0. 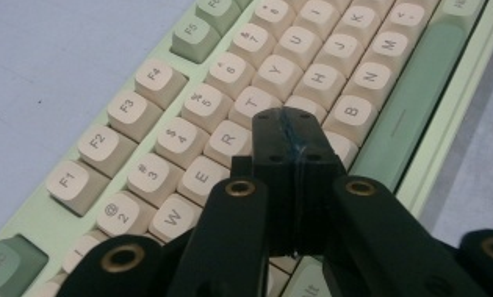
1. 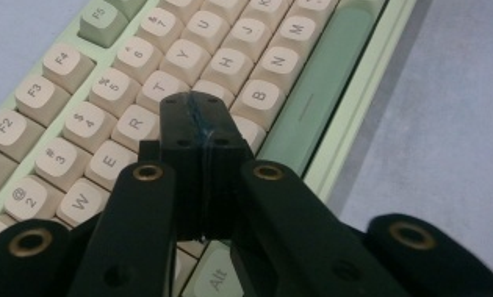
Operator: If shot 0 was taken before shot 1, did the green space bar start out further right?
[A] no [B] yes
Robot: [B] yes
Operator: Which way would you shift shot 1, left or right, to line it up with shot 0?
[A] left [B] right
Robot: [B] right
